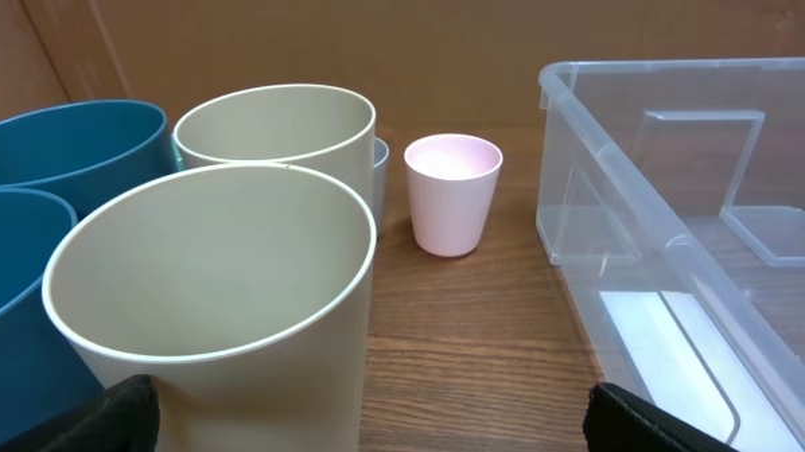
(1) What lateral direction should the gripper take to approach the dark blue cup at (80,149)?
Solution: left
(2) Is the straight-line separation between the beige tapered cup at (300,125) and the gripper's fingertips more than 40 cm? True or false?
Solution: false
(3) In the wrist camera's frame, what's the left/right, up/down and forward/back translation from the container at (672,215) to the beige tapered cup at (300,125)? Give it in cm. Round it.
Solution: left: 17 cm, then up: 5 cm, then forward: 6 cm
